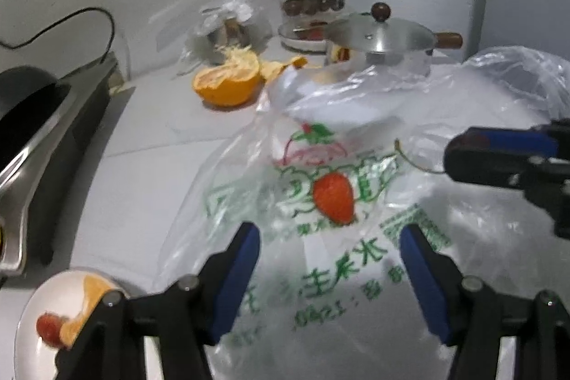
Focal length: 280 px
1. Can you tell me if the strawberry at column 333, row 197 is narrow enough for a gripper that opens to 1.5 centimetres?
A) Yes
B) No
B
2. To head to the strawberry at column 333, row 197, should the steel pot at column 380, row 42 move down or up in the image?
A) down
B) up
A
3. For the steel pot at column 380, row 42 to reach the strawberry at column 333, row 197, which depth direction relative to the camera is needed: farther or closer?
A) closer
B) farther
A
